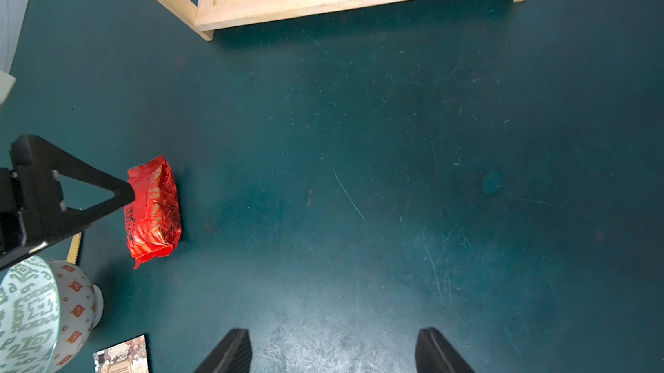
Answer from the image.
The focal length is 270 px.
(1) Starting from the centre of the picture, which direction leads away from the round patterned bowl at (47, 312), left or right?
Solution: Right.
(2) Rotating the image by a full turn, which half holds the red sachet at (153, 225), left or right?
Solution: Left.
